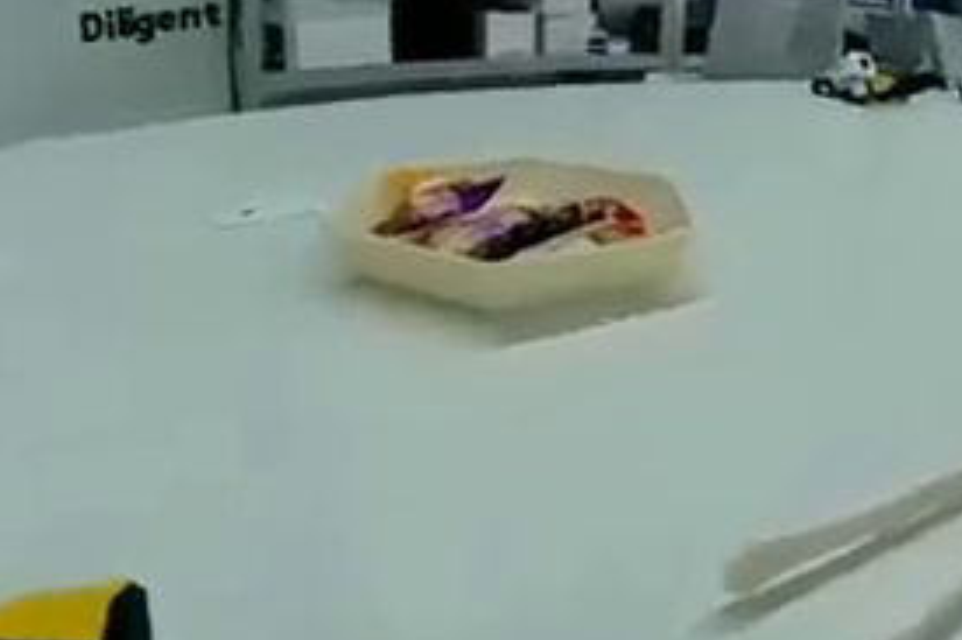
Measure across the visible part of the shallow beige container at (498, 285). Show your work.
Physical span ≈ 17.8 cm
Edge pixels: (337, 236), (687, 236)
Apparent span = 687 - 337 = 350 px
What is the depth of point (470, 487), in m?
0.223
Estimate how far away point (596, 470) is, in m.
0.235
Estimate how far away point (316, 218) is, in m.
0.498
